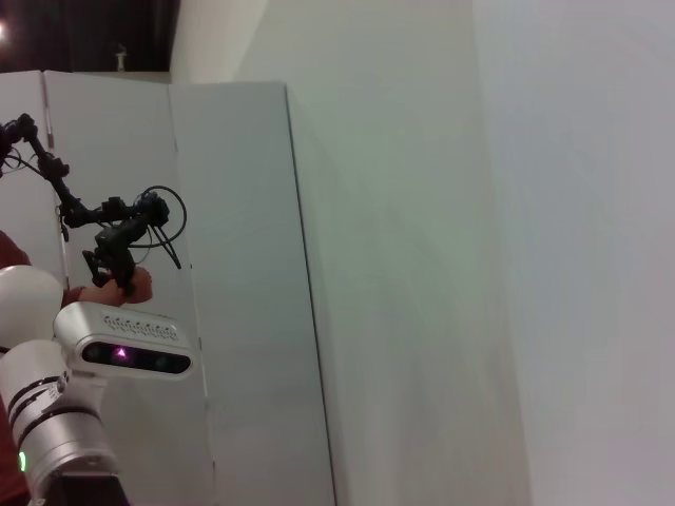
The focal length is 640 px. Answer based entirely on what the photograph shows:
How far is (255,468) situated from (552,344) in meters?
1.479

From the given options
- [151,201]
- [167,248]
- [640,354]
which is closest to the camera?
[640,354]

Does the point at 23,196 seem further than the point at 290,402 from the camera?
No

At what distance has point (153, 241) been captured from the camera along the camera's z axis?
1927 millimetres

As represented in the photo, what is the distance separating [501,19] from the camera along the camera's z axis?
73.2cm

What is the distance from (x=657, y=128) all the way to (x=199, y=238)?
5.216 feet

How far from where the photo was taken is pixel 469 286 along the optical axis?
1.189 metres

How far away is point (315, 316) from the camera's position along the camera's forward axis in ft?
6.705

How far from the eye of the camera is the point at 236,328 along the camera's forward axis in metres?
1.993

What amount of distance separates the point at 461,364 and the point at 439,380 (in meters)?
0.106

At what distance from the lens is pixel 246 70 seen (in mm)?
2521

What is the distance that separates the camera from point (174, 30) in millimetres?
4194

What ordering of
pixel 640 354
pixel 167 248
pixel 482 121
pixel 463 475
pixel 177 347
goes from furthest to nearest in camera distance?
pixel 167 248 → pixel 463 475 → pixel 482 121 → pixel 640 354 → pixel 177 347

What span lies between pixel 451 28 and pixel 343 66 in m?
0.518

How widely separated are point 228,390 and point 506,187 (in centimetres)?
142.7

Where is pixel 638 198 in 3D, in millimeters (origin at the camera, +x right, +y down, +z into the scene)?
(265, -52, 581)

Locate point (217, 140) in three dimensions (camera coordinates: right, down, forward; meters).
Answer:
(-0.397, -0.361, 2.000)

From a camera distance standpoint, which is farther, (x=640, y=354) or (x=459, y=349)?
(x=459, y=349)

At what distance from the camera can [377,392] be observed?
165.3 centimetres

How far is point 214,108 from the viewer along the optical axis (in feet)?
6.569

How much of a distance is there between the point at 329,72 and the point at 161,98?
1.838ft

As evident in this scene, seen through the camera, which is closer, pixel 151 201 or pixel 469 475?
pixel 469 475

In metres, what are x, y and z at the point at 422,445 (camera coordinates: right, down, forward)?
(0.175, 0.427, 1.442)
